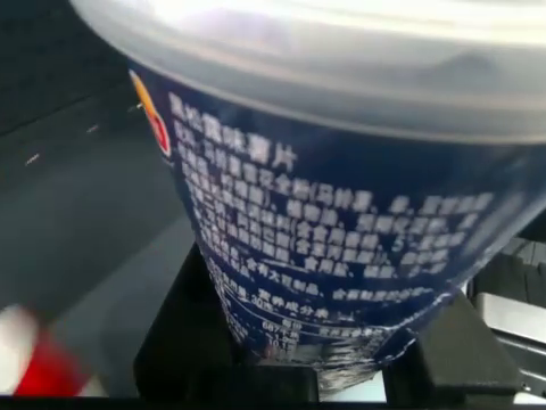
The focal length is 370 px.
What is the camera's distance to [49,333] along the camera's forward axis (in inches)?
9.24

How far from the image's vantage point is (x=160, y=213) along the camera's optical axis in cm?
31.7

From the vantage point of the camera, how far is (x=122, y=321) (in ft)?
0.797

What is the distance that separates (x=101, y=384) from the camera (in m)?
0.216

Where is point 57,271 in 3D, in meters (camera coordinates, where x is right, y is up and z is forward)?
(-0.154, -0.048, 0.263)

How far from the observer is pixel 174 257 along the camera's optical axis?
28.6cm

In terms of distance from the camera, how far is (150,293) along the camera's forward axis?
26.1 centimetres

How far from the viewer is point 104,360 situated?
0.224 m

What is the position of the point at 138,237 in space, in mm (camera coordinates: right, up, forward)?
(-107, -26, 295)

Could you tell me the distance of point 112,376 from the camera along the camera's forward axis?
0.218m

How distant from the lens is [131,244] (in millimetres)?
290
